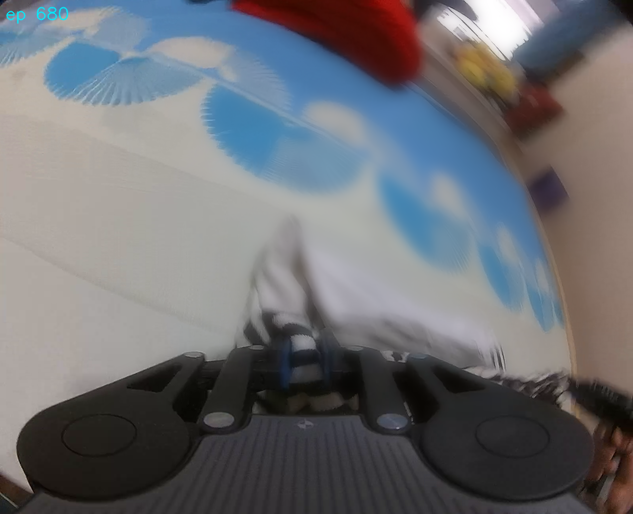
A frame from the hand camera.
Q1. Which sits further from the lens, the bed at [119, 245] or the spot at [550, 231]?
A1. The spot at [550, 231], it's more distant.

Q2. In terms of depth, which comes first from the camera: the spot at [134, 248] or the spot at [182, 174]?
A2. Closer: the spot at [134, 248]

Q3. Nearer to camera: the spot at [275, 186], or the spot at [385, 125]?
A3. The spot at [275, 186] is closer.

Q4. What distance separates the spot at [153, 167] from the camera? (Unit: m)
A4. It's 0.252 m away.

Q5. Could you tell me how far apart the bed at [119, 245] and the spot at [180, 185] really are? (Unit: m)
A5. That's roughly 0.088 m.

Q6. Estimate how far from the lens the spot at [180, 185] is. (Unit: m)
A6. 0.261 m or so.

